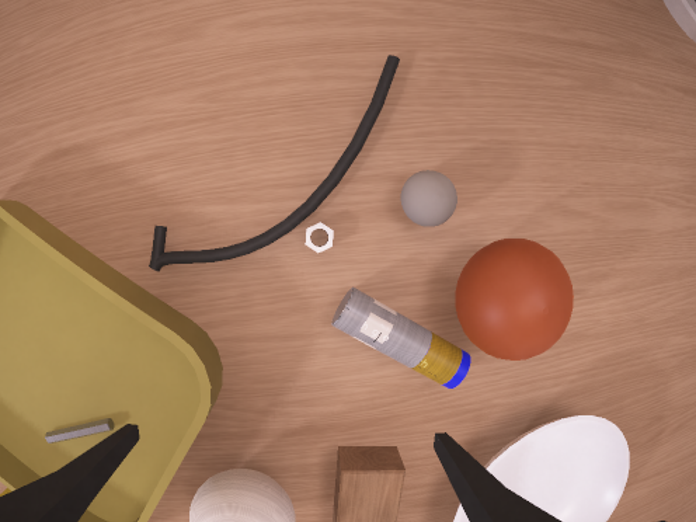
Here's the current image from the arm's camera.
Prompt: the block at pixel (365, 508) vs the ball at pixel (242, 519), which is further away
Response: The block

Prompt: Work out how far the surface at (184, 24) is from the camera's viewpoint.
Response: 18.4 cm

Prompt: Give the depth of the surface at (235, 437) relative to the camera.
Response: 20.4 cm

